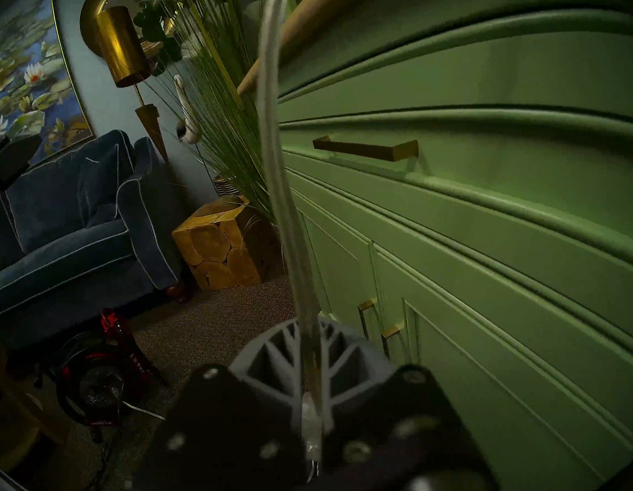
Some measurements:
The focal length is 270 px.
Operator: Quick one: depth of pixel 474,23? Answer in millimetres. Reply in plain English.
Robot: By my estimate, pixel 474,23 is 105 millimetres from the camera.
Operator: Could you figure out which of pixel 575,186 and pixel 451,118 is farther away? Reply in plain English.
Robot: Looking at pixel 575,186 and pixel 451,118, the one further back is pixel 451,118.
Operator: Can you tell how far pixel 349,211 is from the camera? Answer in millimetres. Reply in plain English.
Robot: From where the picture was taken, pixel 349,211 is about 340 millimetres away.
